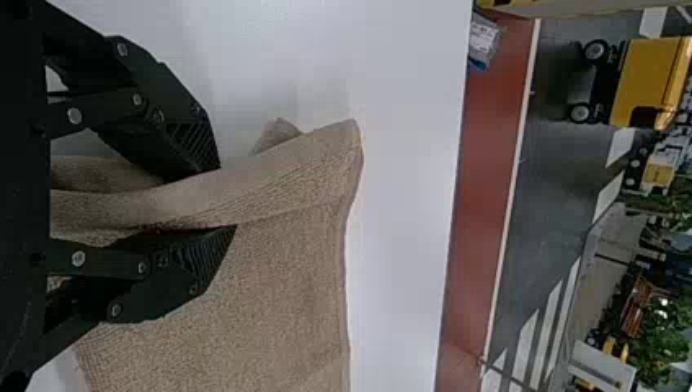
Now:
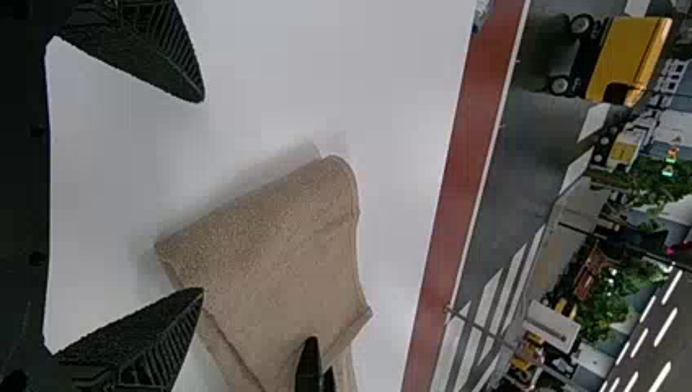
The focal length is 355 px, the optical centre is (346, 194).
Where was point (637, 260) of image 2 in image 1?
[689, 289]
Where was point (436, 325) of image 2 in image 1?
[470, 381]
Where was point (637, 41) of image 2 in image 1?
[659, 62]
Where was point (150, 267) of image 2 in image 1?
out of view
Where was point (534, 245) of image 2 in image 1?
[571, 281]
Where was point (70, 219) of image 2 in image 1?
out of view
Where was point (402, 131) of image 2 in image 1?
[375, 240]
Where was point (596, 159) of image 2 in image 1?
[628, 183]
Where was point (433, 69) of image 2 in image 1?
[414, 149]
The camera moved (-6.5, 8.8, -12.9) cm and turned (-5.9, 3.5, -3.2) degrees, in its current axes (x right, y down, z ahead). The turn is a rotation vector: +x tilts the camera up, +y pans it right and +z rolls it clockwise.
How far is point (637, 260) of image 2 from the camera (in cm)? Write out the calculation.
Same point in image 1: (689, 289)
Lens distortion: small
Without the rotation = (689, 289) rotated by (5.9, -3.5, 3.2) degrees = (638, 264)
Disparity in y = 264 - 260 = 4 px, too small to triangulate
Depth ≈ 881.2 cm
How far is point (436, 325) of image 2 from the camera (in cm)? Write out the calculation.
Same point in image 1: (470, 381)
Lens distortion: small
Without the rotation = (470, 381) rotated by (5.9, -3.5, 3.2) degrees = (432, 339)
Disparity in y = 339 - 325 = 14 px
Pixels from centre = 339 - 194 = 145 px
Depth = (focal length * move down - pixels from centre * move ahead) / disparity = (355 * 8.8 - 145 * (-12.9)) / 14 = (3124 - (-1870.5)) / 14 = 4994.5 / 14 = 356.8 cm
